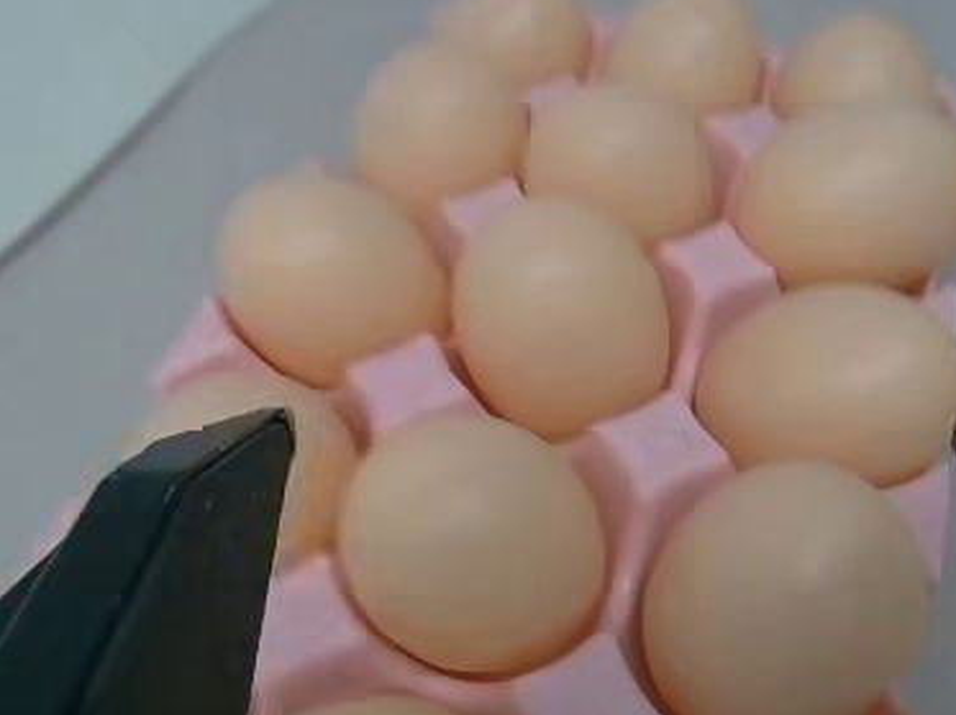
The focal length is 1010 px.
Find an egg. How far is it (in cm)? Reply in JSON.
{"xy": [782, 606], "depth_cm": 13.4}
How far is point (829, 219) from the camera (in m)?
0.183
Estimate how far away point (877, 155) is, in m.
0.186
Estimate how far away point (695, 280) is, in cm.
18.7
